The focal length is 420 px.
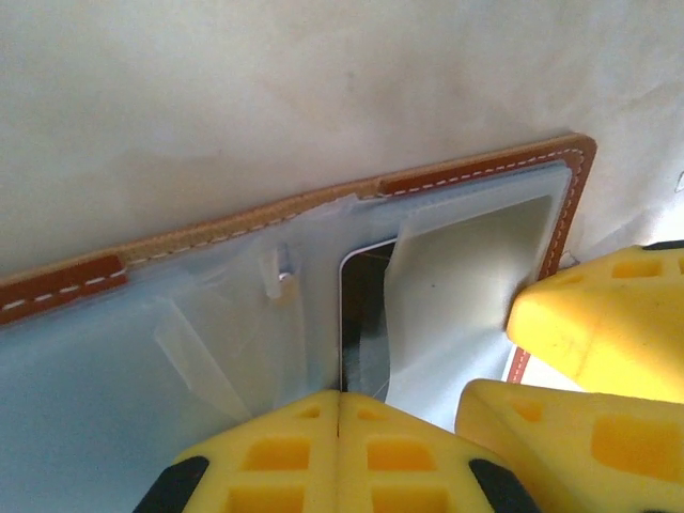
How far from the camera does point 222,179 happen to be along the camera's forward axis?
0.06 meters

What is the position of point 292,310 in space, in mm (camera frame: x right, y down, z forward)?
(-8, 9, 75)

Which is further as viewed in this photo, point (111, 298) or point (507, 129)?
point (507, 129)

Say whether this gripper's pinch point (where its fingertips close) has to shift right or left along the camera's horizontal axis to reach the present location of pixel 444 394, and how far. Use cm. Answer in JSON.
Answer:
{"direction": "right", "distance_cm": 3.0}

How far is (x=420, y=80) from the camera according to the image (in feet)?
0.23

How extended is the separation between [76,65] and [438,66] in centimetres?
5.3

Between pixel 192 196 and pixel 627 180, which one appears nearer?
pixel 192 196

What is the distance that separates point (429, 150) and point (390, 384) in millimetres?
55

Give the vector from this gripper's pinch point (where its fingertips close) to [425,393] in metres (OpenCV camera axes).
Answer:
(0.023, 0.001, 0.018)

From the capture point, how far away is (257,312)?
0.07 m

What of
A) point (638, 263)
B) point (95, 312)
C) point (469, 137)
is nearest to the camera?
point (95, 312)

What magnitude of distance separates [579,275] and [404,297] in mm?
53

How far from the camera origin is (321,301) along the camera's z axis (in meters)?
0.08

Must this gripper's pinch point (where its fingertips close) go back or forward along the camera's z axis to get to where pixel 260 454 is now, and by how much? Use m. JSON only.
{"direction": "back", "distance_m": 0.023}

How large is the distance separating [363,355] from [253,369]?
0.03 m

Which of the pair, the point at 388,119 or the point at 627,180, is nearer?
the point at 388,119

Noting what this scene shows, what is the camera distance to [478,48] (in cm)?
7.2

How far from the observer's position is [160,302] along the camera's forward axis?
0.205 ft

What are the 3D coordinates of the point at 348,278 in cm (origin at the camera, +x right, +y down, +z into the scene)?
(0.3, 0.3, 7.8)

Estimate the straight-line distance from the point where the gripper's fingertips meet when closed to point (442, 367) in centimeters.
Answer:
3.2

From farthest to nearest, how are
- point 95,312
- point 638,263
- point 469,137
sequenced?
point 638,263 > point 469,137 > point 95,312

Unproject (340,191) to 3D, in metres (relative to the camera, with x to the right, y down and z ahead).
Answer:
(0.001, -0.012, 0.073)

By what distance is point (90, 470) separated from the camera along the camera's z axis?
6.9cm

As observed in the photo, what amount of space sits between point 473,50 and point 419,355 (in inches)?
2.59

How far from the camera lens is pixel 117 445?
69mm

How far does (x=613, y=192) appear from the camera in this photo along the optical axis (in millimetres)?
117

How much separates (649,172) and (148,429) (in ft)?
0.47
